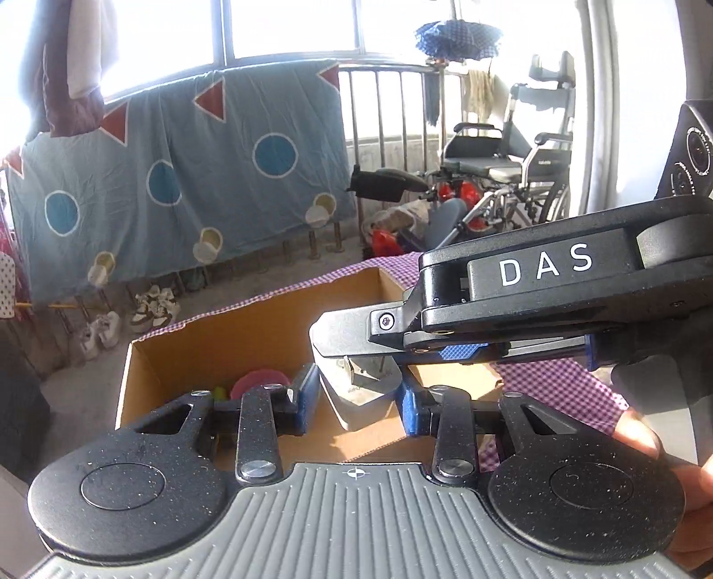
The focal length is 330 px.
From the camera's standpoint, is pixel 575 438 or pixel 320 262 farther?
pixel 320 262

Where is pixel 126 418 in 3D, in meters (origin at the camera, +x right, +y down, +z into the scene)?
(-0.191, 0.104, 0.214)

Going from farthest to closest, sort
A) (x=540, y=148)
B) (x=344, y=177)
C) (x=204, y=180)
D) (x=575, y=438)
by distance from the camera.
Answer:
(x=344, y=177) > (x=204, y=180) > (x=540, y=148) > (x=575, y=438)

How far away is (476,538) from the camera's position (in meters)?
0.042

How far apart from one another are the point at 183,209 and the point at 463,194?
50.91 inches

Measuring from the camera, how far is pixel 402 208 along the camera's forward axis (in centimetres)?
155.5

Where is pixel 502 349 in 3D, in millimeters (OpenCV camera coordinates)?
(64, 25, 137)

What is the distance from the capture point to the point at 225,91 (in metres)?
1.135

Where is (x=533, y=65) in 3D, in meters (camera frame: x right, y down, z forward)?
(0.873, -1.138, 1.209)

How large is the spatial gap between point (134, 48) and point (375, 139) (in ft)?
4.381

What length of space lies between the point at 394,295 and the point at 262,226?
1.261 metres

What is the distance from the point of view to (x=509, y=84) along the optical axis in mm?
1449

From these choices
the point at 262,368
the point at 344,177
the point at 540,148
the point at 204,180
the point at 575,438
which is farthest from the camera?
the point at 344,177

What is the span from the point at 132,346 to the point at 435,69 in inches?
72.48

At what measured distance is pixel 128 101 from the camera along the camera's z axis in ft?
3.153

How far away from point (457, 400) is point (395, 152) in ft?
5.746

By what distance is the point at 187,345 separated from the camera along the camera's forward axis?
1.062ft

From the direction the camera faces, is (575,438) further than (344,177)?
No

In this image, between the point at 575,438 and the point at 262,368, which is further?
the point at 262,368

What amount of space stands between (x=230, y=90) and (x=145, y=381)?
1316mm

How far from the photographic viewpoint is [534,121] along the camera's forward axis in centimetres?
124.4

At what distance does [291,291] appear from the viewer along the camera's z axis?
0.350 meters

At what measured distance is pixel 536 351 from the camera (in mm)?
129
